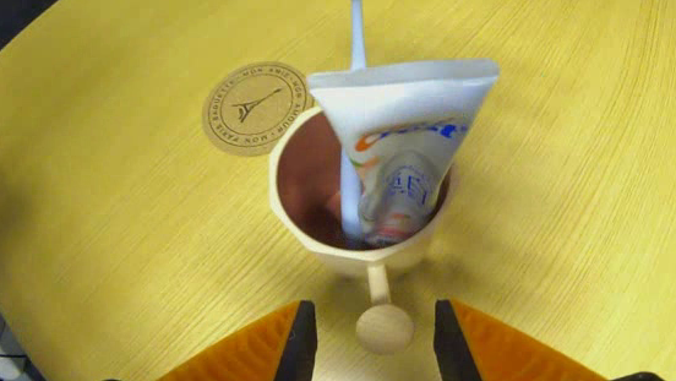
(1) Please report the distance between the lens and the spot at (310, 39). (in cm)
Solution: 32.3 cm.
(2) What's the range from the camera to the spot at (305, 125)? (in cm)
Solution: 18.1 cm.
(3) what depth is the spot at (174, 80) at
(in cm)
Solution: 32.5 cm.
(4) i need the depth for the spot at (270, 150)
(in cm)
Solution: 28.7 cm.
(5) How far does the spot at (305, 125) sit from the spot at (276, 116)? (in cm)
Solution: 12.4 cm.
